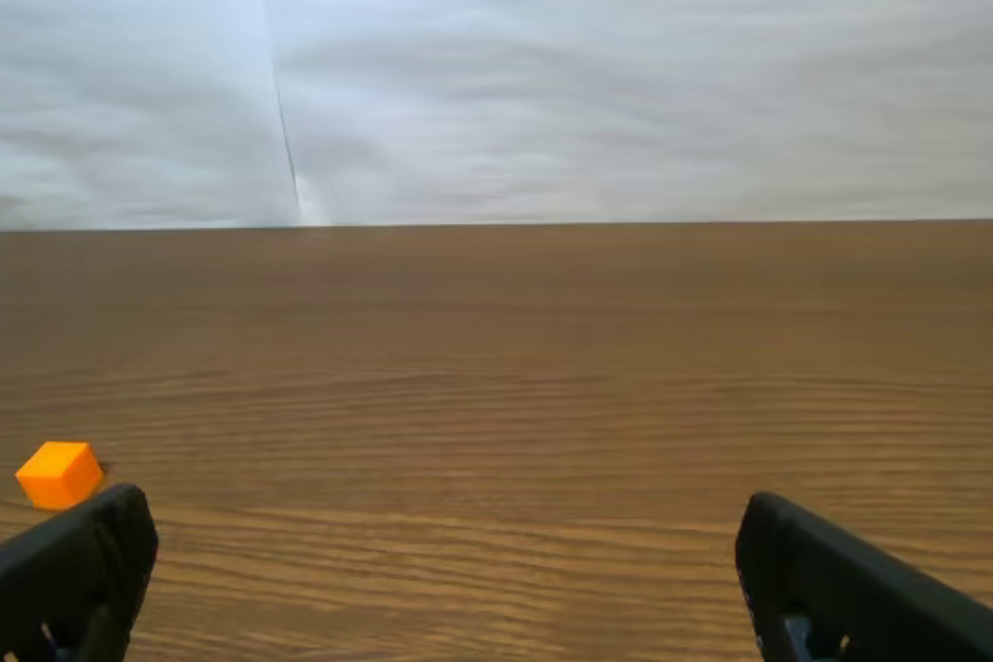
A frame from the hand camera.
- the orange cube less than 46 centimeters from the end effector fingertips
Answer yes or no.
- yes
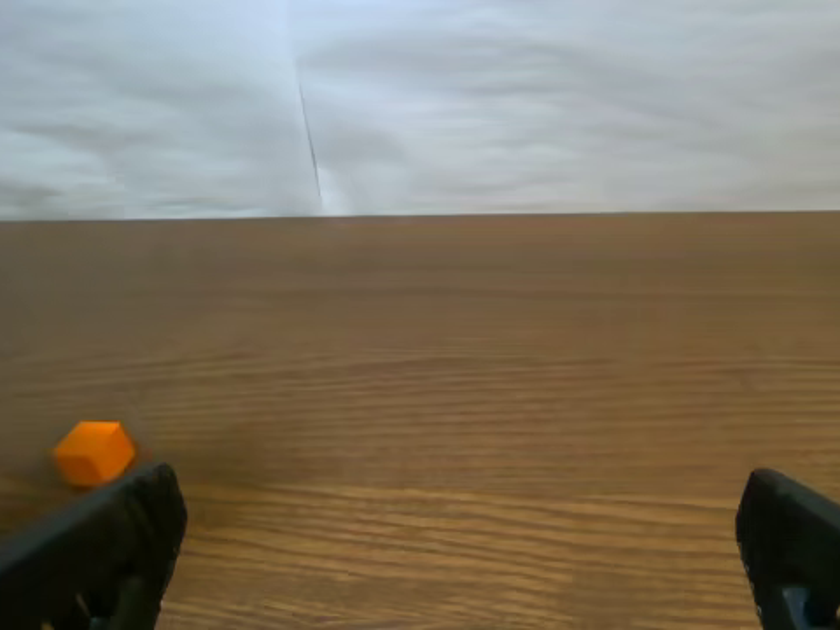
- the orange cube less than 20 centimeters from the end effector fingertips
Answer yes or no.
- no
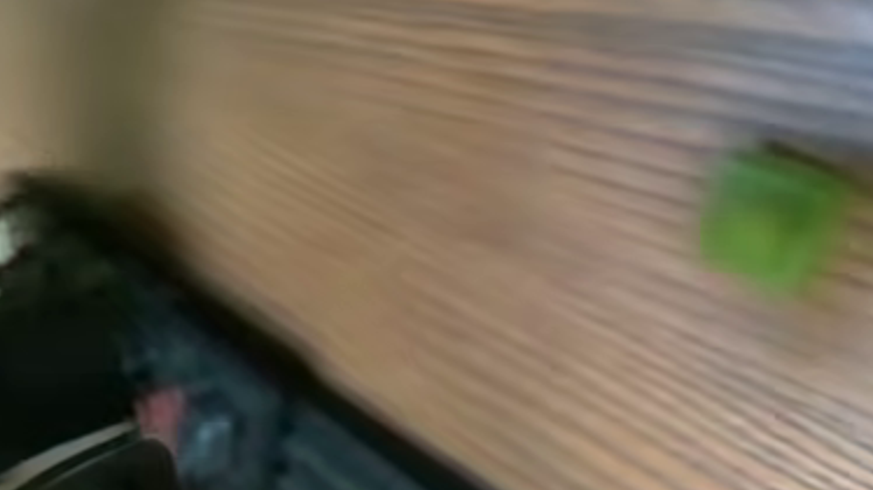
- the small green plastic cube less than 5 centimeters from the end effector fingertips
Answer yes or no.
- no
